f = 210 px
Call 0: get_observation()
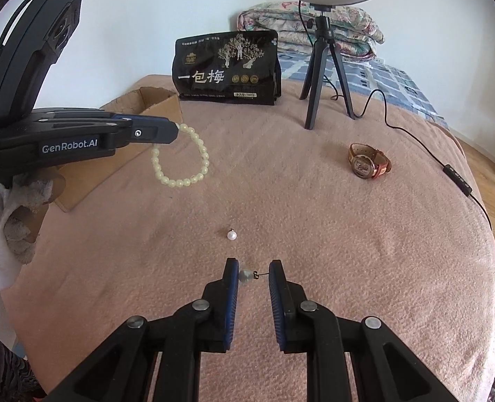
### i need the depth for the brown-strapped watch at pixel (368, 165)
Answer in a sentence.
Its depth is about 23.3 centimeters.

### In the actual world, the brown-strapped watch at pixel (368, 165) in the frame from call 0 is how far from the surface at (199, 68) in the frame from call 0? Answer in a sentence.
I get 38.0 centimeters.

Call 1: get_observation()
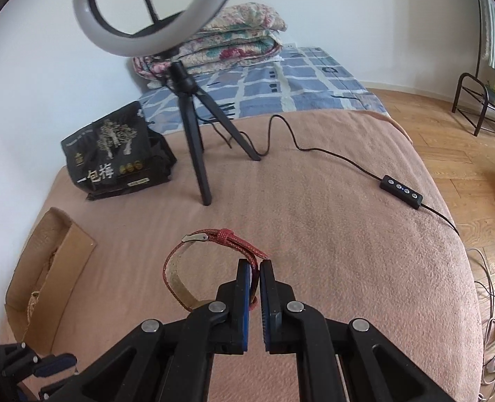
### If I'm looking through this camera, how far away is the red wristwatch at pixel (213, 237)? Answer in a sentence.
It's 11.9 centimeters away.

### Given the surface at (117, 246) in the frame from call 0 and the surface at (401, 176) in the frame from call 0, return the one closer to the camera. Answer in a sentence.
It looks like the surface at (117, 246) in the frame from call 0 is nearer.

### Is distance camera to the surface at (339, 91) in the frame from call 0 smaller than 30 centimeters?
nope

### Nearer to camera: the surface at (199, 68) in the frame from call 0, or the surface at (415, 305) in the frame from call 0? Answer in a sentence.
Pretty sure it's the surface at (415, 305) in the frame from call 0.

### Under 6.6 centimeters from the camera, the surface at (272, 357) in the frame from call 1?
nope

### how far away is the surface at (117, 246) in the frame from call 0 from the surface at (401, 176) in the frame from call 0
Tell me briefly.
Approximately 36.7 centimeters.

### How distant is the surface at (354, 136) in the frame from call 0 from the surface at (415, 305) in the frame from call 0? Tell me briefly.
Roughly 26.9 centimeters in a straight line.

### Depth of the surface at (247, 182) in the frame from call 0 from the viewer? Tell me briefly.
Close to 24.4 centimeters.

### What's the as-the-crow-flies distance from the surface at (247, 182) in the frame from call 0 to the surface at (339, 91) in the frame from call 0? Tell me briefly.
approx 39.8 centimeters

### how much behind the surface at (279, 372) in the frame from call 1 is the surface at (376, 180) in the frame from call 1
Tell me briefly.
12.6 centimeters, approximately.

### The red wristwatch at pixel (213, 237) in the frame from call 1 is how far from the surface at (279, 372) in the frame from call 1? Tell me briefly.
Approximately 15.0 centimeters.

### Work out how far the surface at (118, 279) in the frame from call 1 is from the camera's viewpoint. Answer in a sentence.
I'd say 24.8 centimeters.

